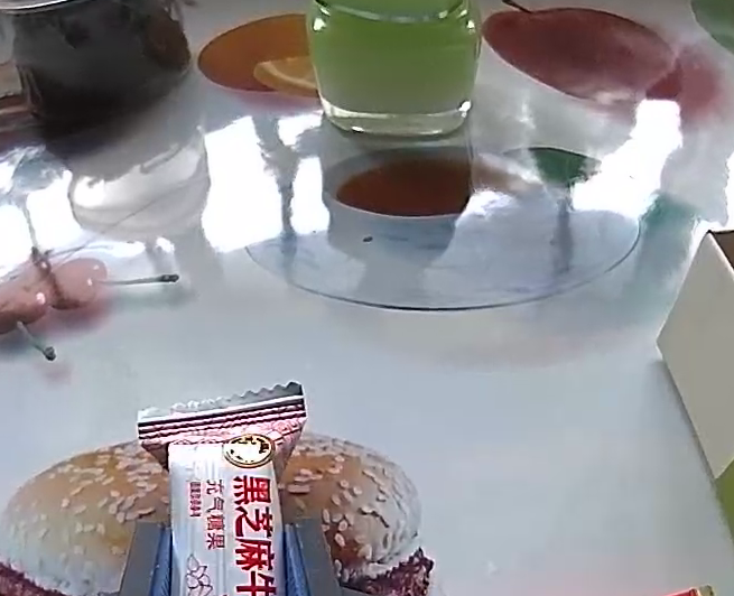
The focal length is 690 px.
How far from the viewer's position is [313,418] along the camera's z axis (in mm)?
147

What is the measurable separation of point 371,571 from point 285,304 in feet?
0.232

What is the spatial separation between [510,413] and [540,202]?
73 mm

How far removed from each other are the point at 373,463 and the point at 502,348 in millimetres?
43

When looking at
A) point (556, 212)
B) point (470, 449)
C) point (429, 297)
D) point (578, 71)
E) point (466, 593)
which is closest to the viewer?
point (466, 593)

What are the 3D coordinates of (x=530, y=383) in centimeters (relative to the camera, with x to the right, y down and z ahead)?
(3.8, 1.9, 15.4)

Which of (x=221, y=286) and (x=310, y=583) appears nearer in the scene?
(x=310, y=583)

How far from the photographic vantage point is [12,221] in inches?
7.59

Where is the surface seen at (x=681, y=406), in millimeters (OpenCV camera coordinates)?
(75, 23, 149)

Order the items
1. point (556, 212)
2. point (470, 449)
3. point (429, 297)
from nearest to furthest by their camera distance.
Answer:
1. point (470, 449)
2. point (429, 297)
3. point (556, 212)

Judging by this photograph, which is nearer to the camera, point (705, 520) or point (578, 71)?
point (705, 520)

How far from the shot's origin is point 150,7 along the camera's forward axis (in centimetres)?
22.1

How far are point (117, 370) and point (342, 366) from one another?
0.176ft

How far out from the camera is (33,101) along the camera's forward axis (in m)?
0.232

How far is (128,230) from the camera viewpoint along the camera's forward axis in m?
0.188

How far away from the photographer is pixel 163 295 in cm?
17.1

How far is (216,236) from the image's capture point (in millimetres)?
186

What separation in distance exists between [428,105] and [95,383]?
0.126 m

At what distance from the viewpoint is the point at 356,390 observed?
5.99 inches

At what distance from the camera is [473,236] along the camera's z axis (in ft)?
0.606

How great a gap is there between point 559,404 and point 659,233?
0.231 ft

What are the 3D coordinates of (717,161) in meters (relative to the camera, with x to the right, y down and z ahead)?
(0.121, -0.047, 0.211)

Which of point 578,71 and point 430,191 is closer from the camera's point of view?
point 430,191
